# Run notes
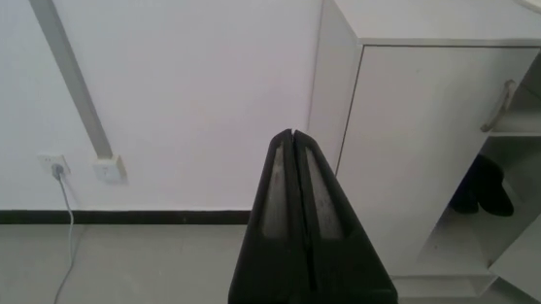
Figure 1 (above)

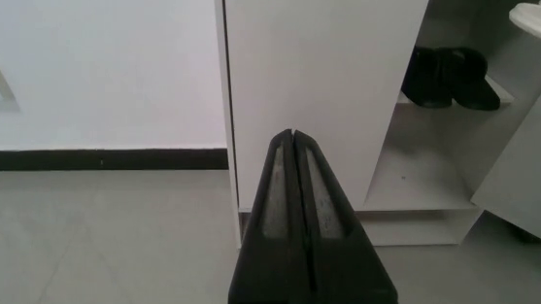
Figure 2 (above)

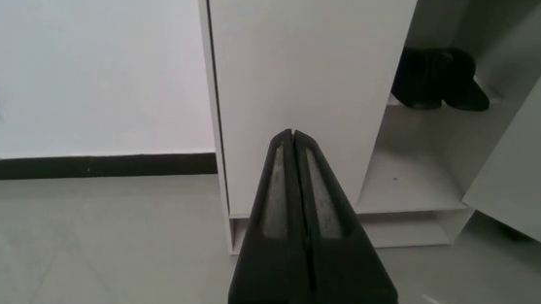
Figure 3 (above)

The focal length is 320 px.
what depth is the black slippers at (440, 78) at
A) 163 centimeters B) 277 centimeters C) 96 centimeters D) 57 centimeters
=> D
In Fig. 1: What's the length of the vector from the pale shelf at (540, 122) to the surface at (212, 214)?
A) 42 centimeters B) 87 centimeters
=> B
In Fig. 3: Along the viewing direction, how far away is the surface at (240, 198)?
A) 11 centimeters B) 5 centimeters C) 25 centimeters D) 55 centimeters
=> D
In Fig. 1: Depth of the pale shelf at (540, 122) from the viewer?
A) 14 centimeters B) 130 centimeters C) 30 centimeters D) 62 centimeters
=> D
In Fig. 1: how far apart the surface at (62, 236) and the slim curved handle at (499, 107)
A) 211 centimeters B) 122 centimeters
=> B
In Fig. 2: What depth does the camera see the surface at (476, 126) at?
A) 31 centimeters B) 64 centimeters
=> B
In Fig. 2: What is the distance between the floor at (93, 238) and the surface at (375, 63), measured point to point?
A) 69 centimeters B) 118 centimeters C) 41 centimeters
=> A
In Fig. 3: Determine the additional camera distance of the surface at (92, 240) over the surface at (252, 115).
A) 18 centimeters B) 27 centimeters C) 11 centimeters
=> B
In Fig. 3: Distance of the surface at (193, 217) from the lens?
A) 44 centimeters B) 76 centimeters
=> B
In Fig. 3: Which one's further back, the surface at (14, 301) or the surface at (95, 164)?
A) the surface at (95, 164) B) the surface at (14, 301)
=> A
